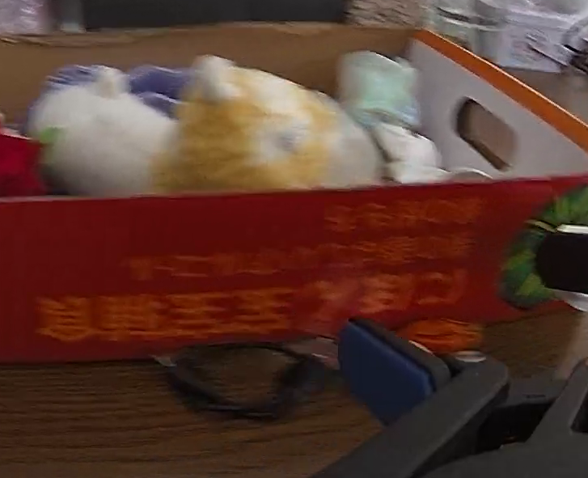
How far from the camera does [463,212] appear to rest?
20.8 cm

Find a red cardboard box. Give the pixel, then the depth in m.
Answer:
(157, 264), 0.186 m

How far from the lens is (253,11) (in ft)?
1.85

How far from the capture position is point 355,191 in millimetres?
190

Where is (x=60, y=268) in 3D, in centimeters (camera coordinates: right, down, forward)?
(-7.2, 1.0, 17.8)

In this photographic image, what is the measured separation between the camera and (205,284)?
7.70 inches

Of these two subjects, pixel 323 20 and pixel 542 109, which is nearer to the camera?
pixel 542 109

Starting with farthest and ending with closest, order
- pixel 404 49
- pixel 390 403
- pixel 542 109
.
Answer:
pixel 404 49 → pixel 542 109 → pixel 390 403

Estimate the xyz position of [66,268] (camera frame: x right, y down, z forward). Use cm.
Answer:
(-7.0, 1.0, 17.9)

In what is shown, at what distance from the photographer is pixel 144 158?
22.5 centimetres

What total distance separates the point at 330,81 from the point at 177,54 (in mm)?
109

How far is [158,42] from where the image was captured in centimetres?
36.8

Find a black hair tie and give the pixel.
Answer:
(238, 381)

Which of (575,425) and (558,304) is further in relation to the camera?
(558,304)

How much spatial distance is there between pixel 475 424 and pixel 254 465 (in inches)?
4.39

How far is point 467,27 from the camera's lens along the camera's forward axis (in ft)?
1.91

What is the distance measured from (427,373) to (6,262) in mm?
131

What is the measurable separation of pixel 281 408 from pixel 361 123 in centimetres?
20.7

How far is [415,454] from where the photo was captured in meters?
0.08
